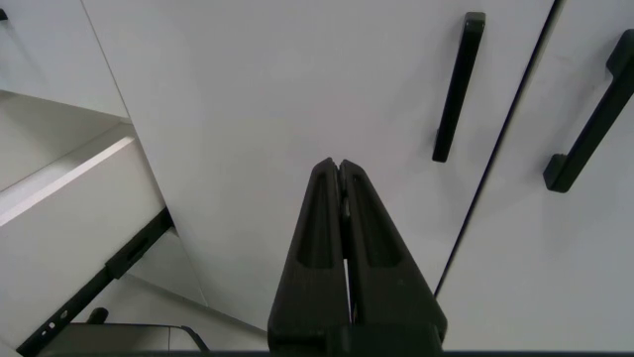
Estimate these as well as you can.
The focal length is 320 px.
In this image, which is closer: the spot at pixel (411, 53) or the spot at pixel (58, 20)? Answer: The spot at pixel (411, 53)
Distance of the spot at pixel (508, 54) from the lens? Answer: 20.0 cm
Range to the spot at pixel (258, 180)? Answer: 37.2 cm
Distance of the spot at pixel (258, 180) relative to the spot at pixel (603, 304)? Answer: 35.6 cm
What depth does the camera see the spot at pixel (458, 40) at? Answer: 20.5 cm
Now find how far the spot at pixel (226, 216) is from the spot at pixel (458, 40). Answer: 34.5 cm
How far is the spot at pixel (603, 304) from where the picture was taken? Answer: 29.8 cm
Distance of the spot at pixel (226, 216) from the lens? Answer: 43.9 cm
